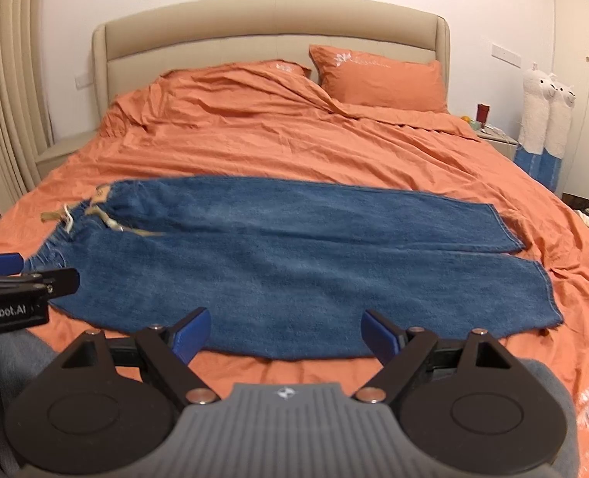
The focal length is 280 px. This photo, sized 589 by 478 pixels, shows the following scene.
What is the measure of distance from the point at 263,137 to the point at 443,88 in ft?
3.32

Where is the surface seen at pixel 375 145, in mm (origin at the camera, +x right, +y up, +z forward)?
(243, 280, 807)

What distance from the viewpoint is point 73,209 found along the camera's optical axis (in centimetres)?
49.5

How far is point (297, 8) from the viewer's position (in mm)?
1075

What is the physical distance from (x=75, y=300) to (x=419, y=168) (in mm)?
778

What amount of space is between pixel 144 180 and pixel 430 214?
0.63 m

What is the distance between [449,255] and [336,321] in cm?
22.2

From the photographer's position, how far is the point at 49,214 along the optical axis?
1.563 feet

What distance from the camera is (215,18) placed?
3.478 ft

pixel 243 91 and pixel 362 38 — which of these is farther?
pixel 362 38

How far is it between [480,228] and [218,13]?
141.2 cm

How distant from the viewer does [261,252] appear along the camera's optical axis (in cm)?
40.9

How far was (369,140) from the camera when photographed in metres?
0.83

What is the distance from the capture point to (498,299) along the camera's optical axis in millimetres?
345

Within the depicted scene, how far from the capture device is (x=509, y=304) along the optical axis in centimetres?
33.4

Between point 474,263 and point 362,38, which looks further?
point 362,38

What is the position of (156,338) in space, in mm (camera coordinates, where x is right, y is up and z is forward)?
(-44, -32, 81)

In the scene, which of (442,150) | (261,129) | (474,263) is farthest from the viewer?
(261,129)

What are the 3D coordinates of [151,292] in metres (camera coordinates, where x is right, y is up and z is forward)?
(-0.199, -0.074, 0.365)

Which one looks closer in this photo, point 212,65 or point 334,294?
point 334,294

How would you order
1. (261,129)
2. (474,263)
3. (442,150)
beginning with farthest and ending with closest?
(261,129), (442,150), (474,263)

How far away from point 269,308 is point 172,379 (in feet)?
0.98

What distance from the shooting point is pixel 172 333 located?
9.1 cm
